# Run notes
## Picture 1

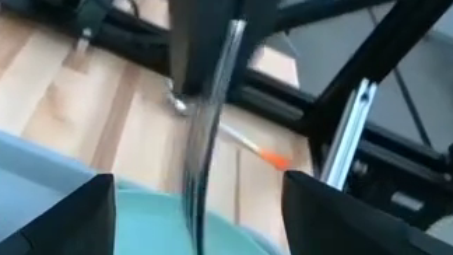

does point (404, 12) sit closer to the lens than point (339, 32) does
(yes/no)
Yes.
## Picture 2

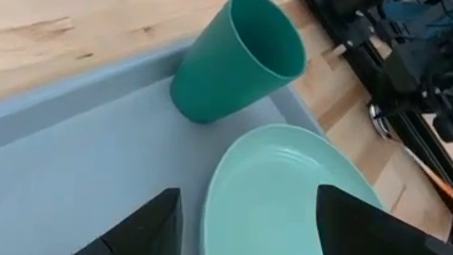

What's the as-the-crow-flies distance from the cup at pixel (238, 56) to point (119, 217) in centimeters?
14.4
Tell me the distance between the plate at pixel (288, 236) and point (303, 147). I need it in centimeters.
9.5
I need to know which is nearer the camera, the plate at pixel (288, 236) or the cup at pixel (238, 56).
cup
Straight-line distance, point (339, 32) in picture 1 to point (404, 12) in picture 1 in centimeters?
251.7
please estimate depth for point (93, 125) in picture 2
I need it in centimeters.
29.3
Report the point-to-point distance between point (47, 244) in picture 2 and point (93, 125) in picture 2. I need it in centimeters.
9.3
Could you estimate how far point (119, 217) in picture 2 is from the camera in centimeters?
27.4
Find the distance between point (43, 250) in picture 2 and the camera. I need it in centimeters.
23.4
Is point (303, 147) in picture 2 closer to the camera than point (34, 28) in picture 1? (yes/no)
Yes.
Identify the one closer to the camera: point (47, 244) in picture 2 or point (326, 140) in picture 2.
point (47, 244) in picture 2
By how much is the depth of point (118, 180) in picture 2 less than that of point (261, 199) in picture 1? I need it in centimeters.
20.2
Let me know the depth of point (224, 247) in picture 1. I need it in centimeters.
39.0
